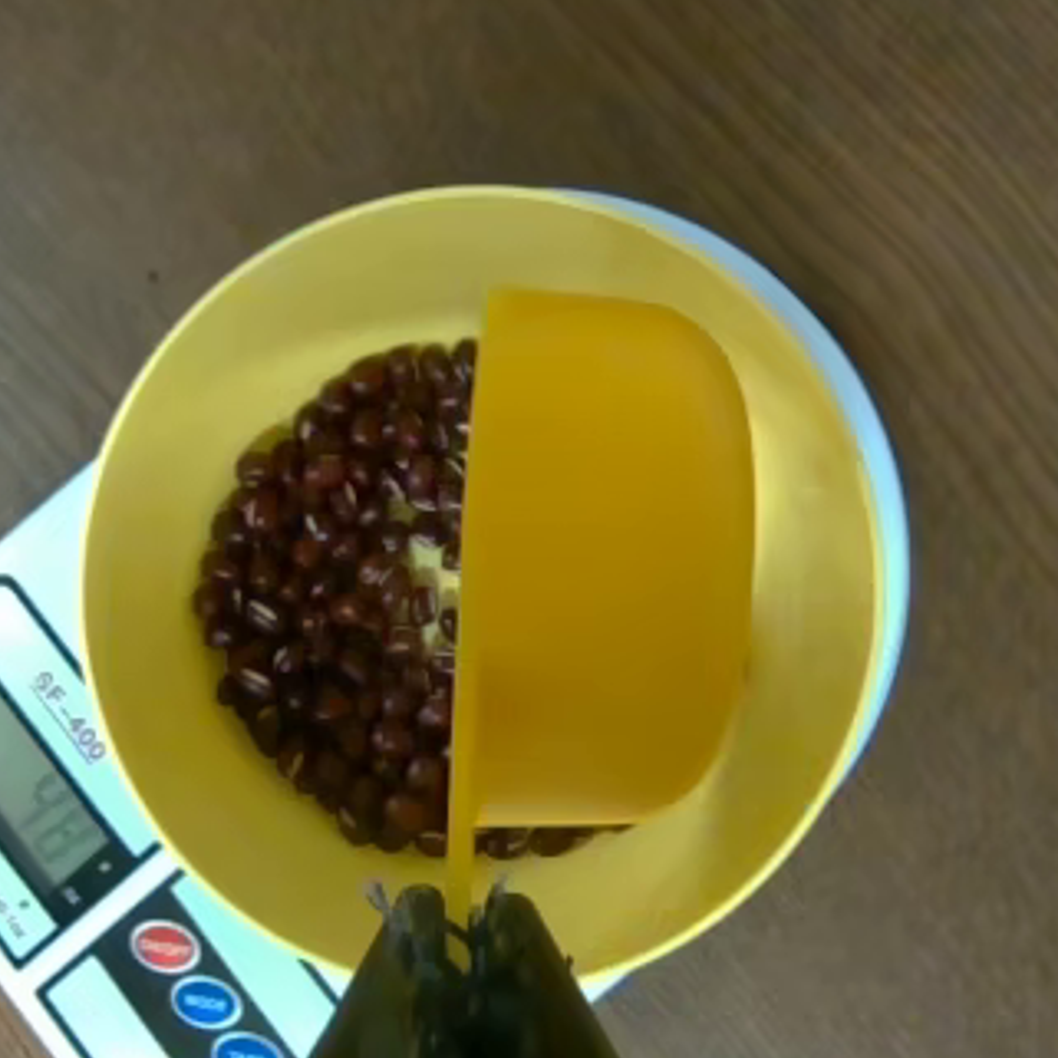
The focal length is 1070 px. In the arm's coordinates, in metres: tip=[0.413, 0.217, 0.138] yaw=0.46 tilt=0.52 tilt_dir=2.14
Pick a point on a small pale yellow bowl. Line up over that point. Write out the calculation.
Small pale yellow bowl: pixel (374, 278)
Spot straight below the gripper: (521, 766)
Gap right in the image ≈ -0.022 m
Gap up in the image ≈ 0.087 m
Image right, in the arm's axes = (cos(yaw), sin(yaw)) = (cos(0.46), sin(0.46)) = (0.896, 0.444)
Image up, in the arm's axes = (-sin(yaw), cos(yaw)) = (-0.444, 0.896)
Move = gap right * image right + gap up * image up = -0.022 * (0.896, 0.444) + 0.087 * (-0.444, 0.896) = (-0.058, 0.068) m
Target = tip + move = (0.413, 0.217) + (-0.058, 0.068) = (0.355, 0.285) m
Distance to move = sqrt((-0.058)^2 + 0.068^2) = 0.089 m
Lined up before the move (within 0.02 m)? 0.089 >= 0.02, so no
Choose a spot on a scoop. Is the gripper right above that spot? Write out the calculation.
Scoop: pixel (608, 466)
Spot straight below the gripper: (521, 766)
Gap right in the image ≈ 0.013 m
Gap up in the image ≈ 0.044 m
Image right, in the arm's axes = (cos(yaw), sin(yaw)) = (cos(0.46), sin(0.46)) = (0.896, 0.444)
Image up, in the arm's axes = (-sin(yaw), cos(yaw)) = (-0.444, 0.896)
Move = gap right * image right + gap up * image up = 0.013 * (0.896, 0.444) + 0.044 * (-0.444, 0.896) = (-0.008, 0.045) m
Target = tip + move = (0.413, 0.217) + (-0.008, 0.045) = (0.405, 0.262) m
Distance to move = sqrt((-0.008)^2 + 0.045^2) = 0.046 m
Lined up (within 0.02 m)? 0.046 >= 0.02, so no
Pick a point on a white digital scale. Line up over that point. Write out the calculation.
White digital scale: pixel (176, 1010)
Spot straight below the gripper: (521, 766)
Gap right in the image ≈ -0.072 m
Gap up in the image ≈ -0.050 m
Image right, in the arm's axes = (cos(yaw), sin(yaw)) = (cos(0.46), sin(0.46)) = (0.896, 0.444)
Image up, in the arm's axes = (-sin(yaw), cos(yaw)) = (-0.444, 0.896)
Move = gap right * image right + gap up * image up = -0.072 * (0.896, 0.444) + (-0.050) * (-0.444, 0.896) = (-0.042, -0.077) m
Target = tip + move = (0.413, 0.217) + (-0.042, -0.077) = (0.371, 0.140) m
Distance to move = sqrt((-0.042)^2 + (-0.077)^2) = 0.088 m
Lined up before the move (within 0.02 m)? 0.088 >= 0.02, so no
